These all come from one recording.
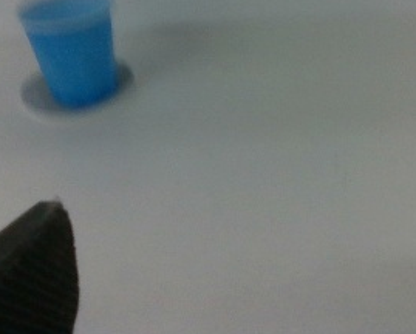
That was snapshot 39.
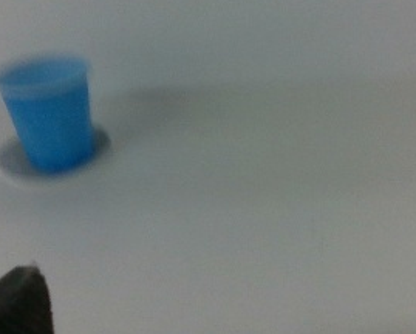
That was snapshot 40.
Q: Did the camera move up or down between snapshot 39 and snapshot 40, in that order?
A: up
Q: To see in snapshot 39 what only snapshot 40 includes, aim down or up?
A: up
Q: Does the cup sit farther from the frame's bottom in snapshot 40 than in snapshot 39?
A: no
